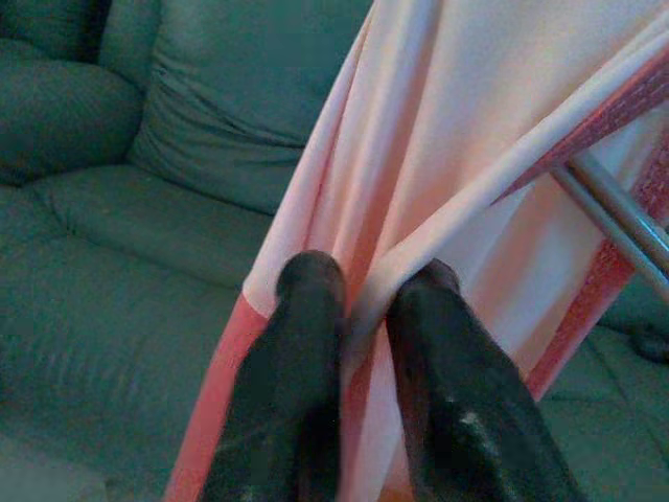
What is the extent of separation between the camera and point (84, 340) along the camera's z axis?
0.482 metres

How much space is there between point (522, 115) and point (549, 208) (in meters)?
0.030

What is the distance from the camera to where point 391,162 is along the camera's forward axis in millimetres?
100

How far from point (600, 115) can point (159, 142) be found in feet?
2.960

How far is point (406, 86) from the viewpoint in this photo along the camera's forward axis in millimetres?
96

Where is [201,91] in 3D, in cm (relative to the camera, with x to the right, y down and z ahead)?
(-26.4, -31.2, 81.8)

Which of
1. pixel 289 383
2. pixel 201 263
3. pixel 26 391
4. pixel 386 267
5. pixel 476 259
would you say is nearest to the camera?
pixel 289 383

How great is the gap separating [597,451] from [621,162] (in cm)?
57.2

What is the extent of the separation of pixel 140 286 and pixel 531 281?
0.537m

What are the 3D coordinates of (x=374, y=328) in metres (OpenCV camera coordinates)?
(0.008, 0.016, 0.087)

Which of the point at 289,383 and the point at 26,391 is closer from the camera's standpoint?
the point at 289,383

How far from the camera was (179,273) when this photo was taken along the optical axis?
612 mm

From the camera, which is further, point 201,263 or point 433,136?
point 201,263

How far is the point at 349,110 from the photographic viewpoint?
0.335 feet

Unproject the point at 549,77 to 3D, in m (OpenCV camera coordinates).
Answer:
(0.045, -0.037, 0.089)

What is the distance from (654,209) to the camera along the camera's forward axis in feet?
0.352

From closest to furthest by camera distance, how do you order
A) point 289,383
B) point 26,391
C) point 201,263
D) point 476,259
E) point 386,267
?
point 289,383 → point 386,267 → point 476,259 → point 26,391 → point 201,263

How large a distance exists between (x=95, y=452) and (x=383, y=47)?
0.583 m

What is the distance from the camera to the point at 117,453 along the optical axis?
49.7 cm

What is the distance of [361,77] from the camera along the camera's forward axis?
100mm

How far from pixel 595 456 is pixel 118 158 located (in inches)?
37.86

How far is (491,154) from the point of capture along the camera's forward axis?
3.74 inches

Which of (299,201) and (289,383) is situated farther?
(299,201)
